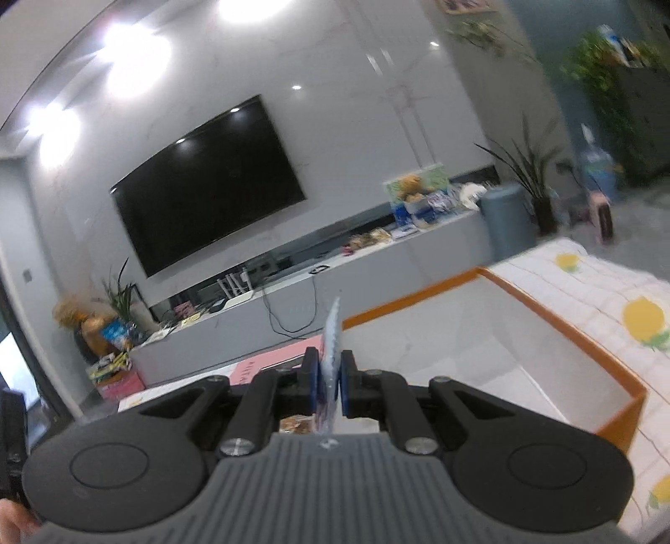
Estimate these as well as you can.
depth of the black TV at (204, 184)
A: 19 cm
B: 80 cm
C: 164 cm
D: 39 cm
Answer: C: 164 cm
What's the depth of the surface at (568, 203) in this frame?
A: 164 cm
B: 287 cm
C: 502 cm
Answer: A: 164 cm
Quick one: depth of the surface at (155, 268)?
A: 370 cm
B: 179 cm
Answer: B: 179 cm
